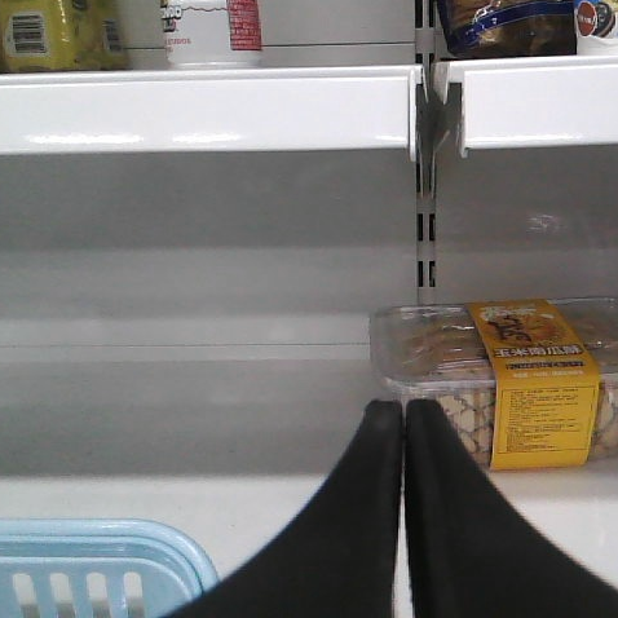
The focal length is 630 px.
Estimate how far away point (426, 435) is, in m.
0.099
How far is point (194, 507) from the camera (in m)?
0.468
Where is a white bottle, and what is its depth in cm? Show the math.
Location: (211, 32)
Edges: (164, 32), (260, 32)
Size in pixels = 260 - 164 = 96 px
Real size ≈ 5.0 cm
Depth = focal length * real size / size in pixels = 630 * 5.0 / 96 = 32.8 cm
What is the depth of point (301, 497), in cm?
47.3
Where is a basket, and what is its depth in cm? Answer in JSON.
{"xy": [53, 566], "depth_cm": 30.1}
